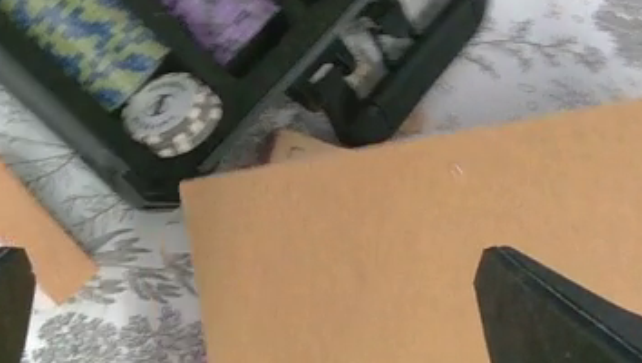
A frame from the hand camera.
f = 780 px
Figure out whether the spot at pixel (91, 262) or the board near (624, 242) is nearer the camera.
The board near (624, 242).
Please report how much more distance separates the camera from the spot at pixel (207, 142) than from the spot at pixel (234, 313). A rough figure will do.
71 mm.
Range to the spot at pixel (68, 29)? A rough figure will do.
320 mm.
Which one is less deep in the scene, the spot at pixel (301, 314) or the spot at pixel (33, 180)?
The spot at pixel (301, 314).
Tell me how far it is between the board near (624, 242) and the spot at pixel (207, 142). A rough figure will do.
174 mm.
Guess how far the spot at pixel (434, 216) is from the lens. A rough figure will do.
279 mm.
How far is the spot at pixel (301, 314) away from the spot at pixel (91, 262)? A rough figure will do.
130 mm.
